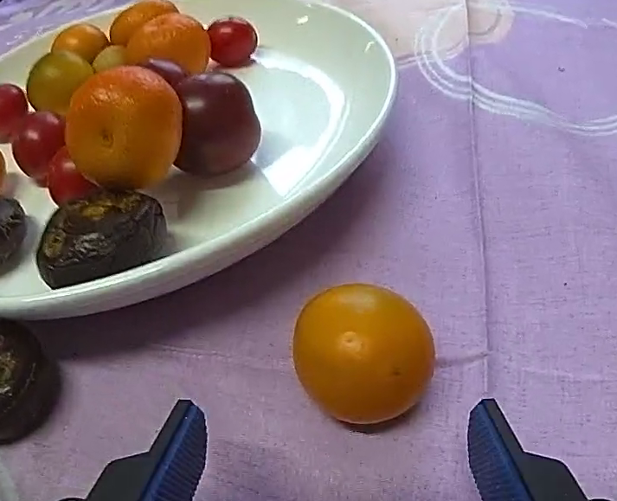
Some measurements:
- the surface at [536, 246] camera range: 17.8 cm
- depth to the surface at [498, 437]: 9.8 cm
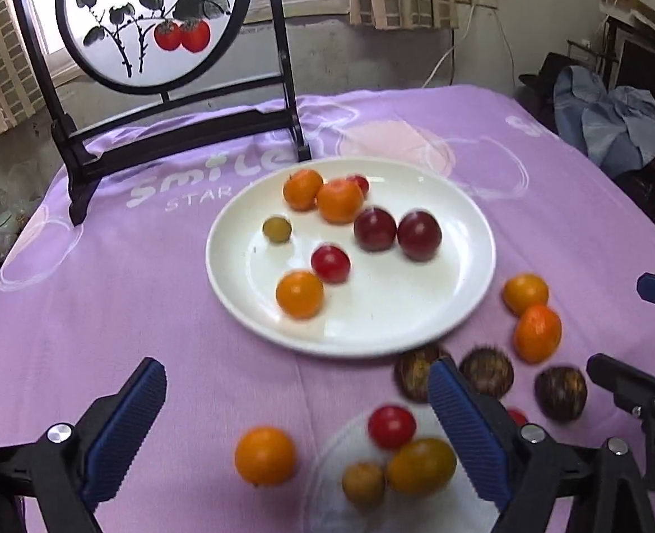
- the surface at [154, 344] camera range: 25.9 cm
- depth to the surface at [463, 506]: 16.6 cm
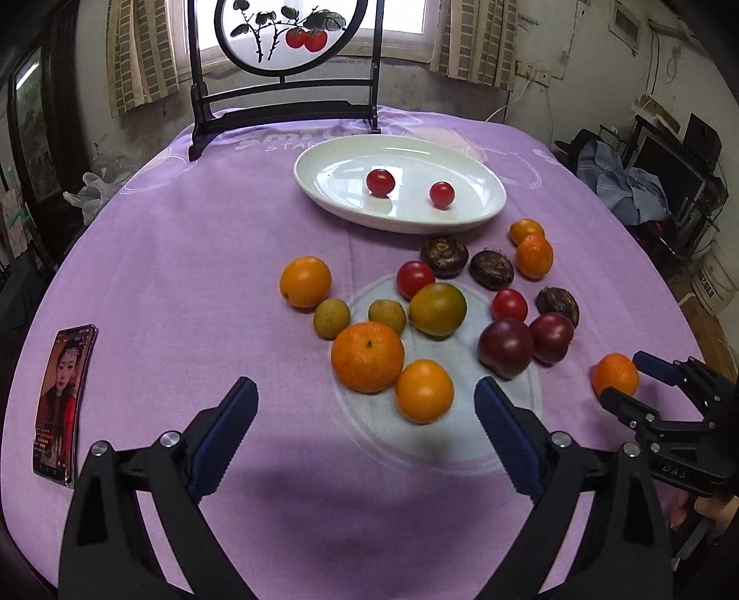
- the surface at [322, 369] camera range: 18.4 cm
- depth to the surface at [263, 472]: 13.9 cm
